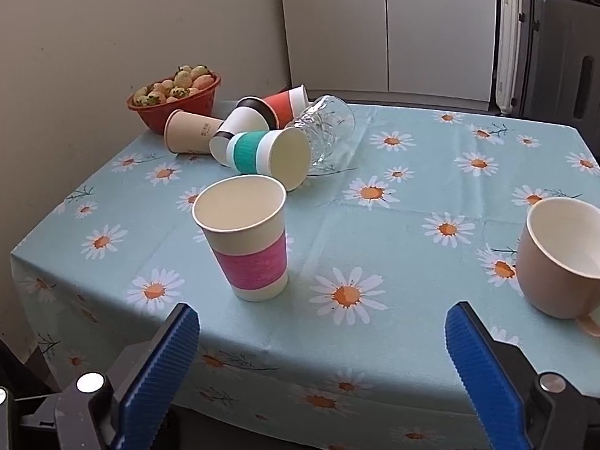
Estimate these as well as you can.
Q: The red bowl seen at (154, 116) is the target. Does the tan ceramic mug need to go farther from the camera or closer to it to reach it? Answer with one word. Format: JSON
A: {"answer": "farther"}
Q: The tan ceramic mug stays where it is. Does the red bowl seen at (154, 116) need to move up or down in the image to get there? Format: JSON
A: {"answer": "down"}
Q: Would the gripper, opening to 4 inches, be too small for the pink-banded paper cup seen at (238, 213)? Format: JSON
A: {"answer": false}
